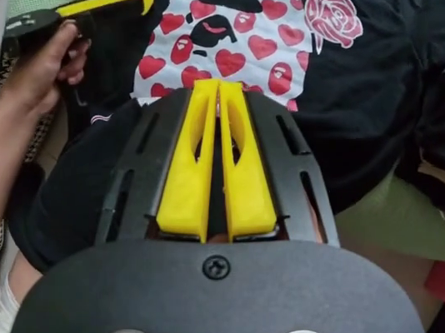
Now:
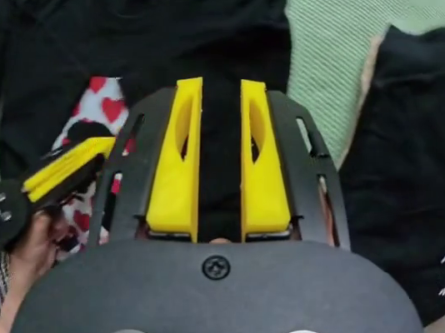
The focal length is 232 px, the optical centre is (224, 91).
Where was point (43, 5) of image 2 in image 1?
out of view
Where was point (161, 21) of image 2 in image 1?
out of view
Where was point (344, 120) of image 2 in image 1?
hidden
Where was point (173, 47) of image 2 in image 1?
out of view
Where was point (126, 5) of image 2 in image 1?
out of view
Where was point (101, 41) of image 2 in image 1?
out of view
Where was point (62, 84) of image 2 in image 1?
out of view
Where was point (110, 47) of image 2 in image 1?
out of view
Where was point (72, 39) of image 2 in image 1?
out of view
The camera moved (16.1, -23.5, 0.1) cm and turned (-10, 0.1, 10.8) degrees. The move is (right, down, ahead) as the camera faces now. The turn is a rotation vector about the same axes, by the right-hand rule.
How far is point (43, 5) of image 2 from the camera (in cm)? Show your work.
Same point in image 1: out of view, so can't triangulate
Depth by eye ~ 30.1 cm
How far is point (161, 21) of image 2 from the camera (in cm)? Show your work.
Same point in image 1: out of view, so can't triangulate
Depth by eye ~ 29.2 cm
